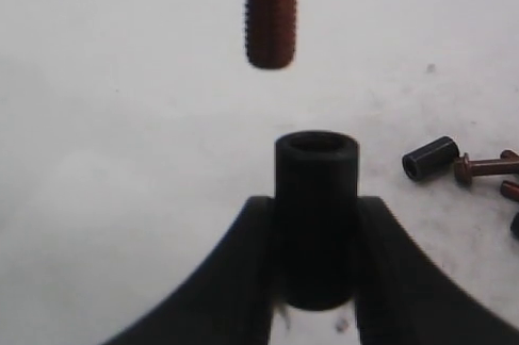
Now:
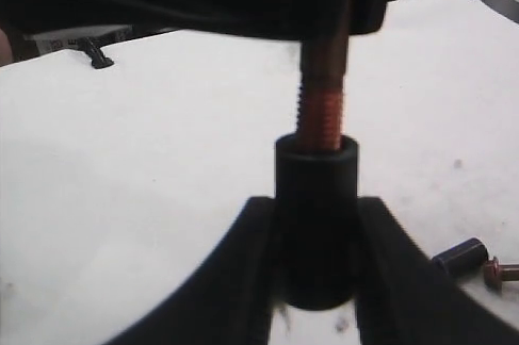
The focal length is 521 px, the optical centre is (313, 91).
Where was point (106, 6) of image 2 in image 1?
moved
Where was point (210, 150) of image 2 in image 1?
[175, 60]
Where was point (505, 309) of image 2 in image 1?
[474, 202]
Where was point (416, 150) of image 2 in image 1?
[389, 55]
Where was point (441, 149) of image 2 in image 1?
[415, 54]
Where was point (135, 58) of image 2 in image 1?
out of view
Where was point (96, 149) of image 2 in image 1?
[53, 60]
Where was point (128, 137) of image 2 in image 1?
[87, 48]
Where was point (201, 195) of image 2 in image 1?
[167, 104]
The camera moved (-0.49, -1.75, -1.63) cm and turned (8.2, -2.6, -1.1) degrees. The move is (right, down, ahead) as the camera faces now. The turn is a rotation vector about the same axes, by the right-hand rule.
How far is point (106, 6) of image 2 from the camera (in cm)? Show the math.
Match in image 1: it moved, so can't triangulate
Depth by eye ≈ 10.3 cm
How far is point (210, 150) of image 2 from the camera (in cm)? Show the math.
Match in image 1: (175, 60)
Lens distortion: small
With the camera's turn undone = (175, 60) rotated by (-8.2, 2.6, 1.1) degrees = (200, 132)
Shift in y = 132 - 150 = -18 px
Pixels from centre = 132 - 91 = 41 px
Depth = (focal length × move down - pixels from centre × move ahead) / shift = (521 × (-1.75) - 41 × (-1.63)) / (-18) = (-911.75 - (-66.83)) / (-18) = -844.92 / (-18) = 46.9 cm
